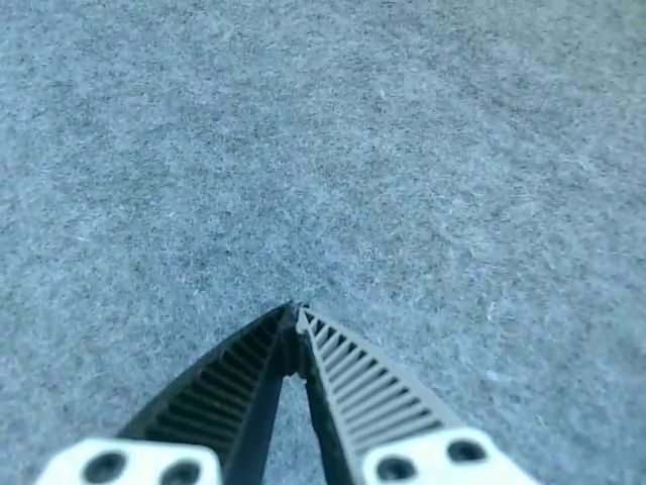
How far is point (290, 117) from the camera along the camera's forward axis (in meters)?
0.199

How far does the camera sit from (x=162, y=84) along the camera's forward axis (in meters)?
0.212

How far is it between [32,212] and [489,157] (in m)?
0.188

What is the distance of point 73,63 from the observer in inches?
8.64

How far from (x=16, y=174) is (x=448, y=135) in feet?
0.606

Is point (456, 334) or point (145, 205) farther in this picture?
point (145, 205)

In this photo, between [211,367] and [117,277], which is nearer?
[211,367]

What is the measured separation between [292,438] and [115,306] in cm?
8.1

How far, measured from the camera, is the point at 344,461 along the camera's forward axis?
0.080 m

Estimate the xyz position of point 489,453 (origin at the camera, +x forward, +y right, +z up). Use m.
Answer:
(0.075, 0.027, -0.034)

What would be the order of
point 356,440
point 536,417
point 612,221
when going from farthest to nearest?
point 612,221
point 536,417
point 356,440

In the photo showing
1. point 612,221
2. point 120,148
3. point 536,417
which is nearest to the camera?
point 536,417

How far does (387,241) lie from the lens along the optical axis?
0.174 m

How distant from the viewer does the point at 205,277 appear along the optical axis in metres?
0.172

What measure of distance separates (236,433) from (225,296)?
0.088 metres

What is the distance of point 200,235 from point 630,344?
0.158m

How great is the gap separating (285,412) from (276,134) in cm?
11.2

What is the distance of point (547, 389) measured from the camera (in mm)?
150

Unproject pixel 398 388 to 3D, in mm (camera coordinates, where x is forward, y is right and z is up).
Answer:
(94, 15, -30)

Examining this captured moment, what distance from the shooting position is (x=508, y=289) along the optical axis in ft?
0.537

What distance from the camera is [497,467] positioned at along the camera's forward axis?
73mm

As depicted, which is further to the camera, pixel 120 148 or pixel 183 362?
pixel 120 148

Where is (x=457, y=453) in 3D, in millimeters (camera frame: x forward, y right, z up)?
(78, 23, -36)
